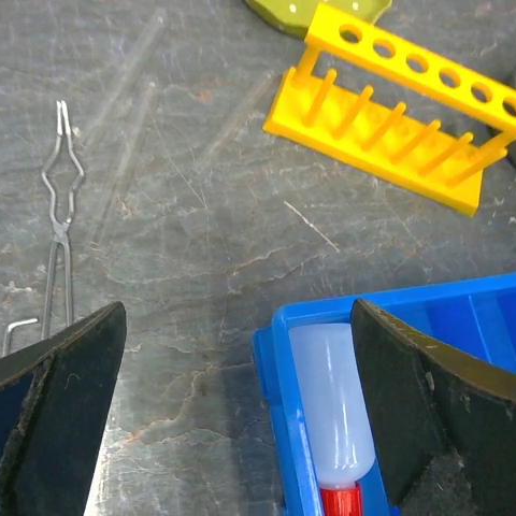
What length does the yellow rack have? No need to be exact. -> About 203 mm
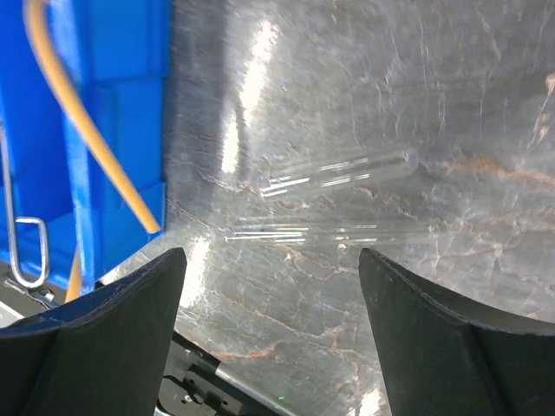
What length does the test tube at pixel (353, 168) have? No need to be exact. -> About 108 mm
